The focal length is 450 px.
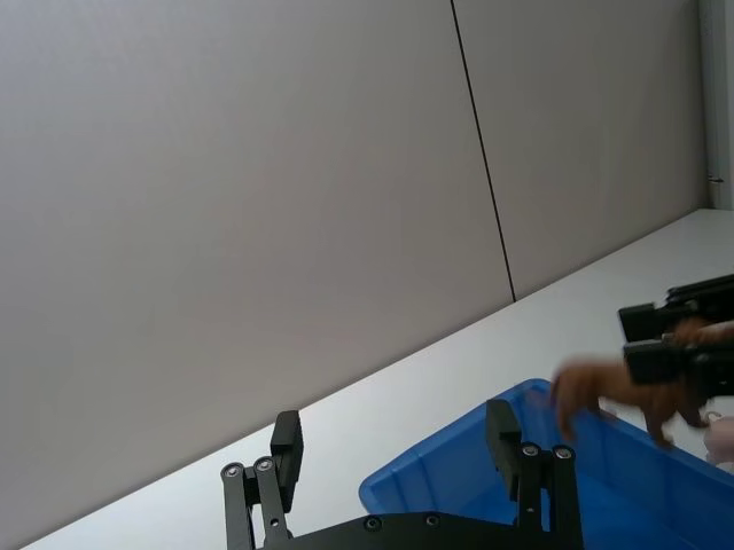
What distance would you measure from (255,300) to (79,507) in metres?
0.285

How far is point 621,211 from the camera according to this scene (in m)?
0.729

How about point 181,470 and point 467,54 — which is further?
point 467,54

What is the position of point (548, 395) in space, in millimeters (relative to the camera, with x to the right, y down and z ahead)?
(144, 102, 359)

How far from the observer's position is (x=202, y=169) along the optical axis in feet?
1.563

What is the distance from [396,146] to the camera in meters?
0.561

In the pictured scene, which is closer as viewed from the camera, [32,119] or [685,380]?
[685,380]

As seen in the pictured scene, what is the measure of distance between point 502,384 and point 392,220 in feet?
0.774

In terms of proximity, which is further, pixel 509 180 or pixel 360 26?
pixel 509 180

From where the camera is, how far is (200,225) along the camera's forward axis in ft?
1.587

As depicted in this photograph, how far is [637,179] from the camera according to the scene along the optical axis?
0.727 m

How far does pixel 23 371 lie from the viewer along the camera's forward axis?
43.7 centimetres

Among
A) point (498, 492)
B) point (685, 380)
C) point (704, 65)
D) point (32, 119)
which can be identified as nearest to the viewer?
point (685, 380)

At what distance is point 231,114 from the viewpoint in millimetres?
479

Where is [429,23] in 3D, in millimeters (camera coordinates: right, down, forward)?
(74, -299, 549)

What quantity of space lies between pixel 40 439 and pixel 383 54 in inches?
21.97

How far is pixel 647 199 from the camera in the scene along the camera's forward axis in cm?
74.6

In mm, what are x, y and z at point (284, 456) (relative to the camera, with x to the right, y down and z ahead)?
(-30, 67, 161)

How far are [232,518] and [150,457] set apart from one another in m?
0.434

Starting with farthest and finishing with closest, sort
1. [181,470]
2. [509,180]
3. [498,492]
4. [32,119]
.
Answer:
[509,180] → [181,470] → [32,119] → [498,492]

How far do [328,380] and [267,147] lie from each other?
295mm

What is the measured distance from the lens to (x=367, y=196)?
1.829 ft

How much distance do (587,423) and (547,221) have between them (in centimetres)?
40.9
